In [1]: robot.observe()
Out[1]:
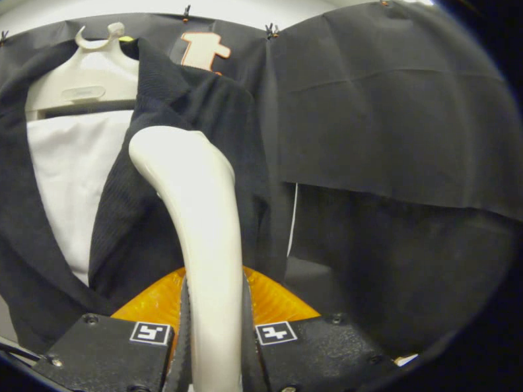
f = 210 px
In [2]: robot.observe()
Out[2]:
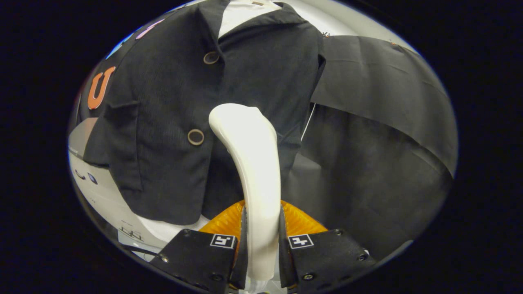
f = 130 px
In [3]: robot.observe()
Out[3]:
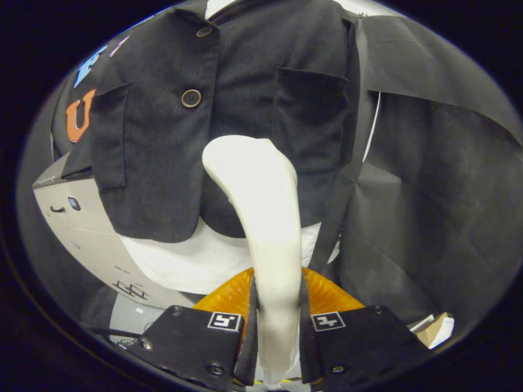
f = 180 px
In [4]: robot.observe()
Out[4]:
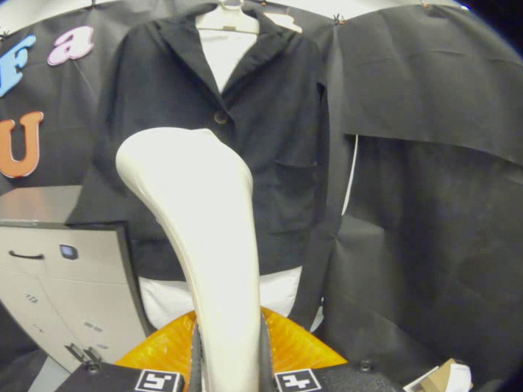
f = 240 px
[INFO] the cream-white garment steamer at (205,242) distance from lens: 4 inches
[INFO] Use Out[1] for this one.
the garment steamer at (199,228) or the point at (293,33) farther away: The point at (293,33)
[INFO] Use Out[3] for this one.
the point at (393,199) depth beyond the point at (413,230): 4 inches
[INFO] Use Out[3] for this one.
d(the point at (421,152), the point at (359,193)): 16 inches
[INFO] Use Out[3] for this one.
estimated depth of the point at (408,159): 18 inches
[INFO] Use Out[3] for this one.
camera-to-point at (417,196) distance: 17 inches
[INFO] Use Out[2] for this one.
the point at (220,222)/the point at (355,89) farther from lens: The point at (355,89)
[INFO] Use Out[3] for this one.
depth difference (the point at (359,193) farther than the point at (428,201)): 14 inches
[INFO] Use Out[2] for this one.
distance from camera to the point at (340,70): 20 inches
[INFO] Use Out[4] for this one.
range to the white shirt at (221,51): 12 inches
